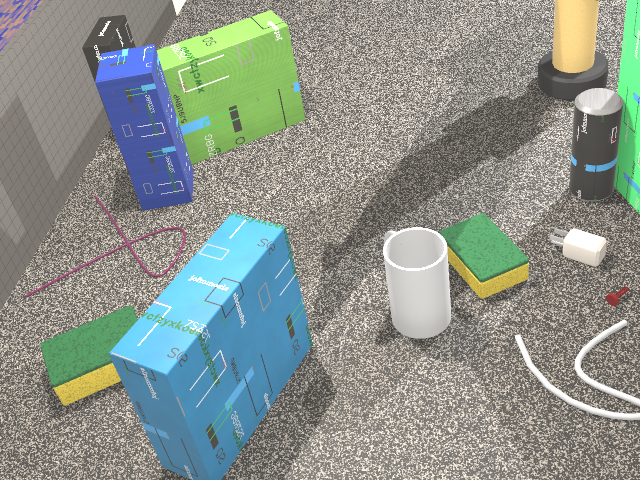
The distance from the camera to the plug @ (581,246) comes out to 36.6in.
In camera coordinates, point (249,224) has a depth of 31.9in.
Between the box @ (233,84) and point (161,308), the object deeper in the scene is the box @ (233,84).
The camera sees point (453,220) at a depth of 40.7in.
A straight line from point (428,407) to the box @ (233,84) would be 21.9in long.
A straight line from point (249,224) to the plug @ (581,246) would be 15.0in long.
